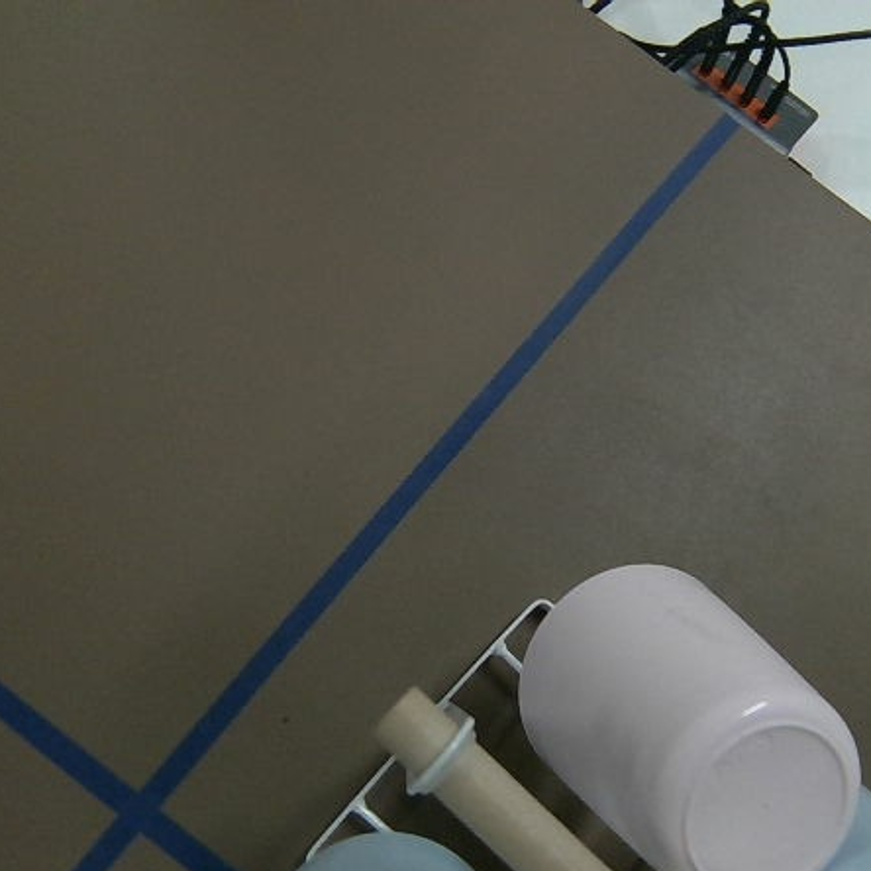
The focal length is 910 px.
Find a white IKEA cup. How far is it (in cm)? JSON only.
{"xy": [664, 711], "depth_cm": 22.7}
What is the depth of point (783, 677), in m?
0.23
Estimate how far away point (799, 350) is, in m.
0.42
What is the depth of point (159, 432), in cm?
36.9
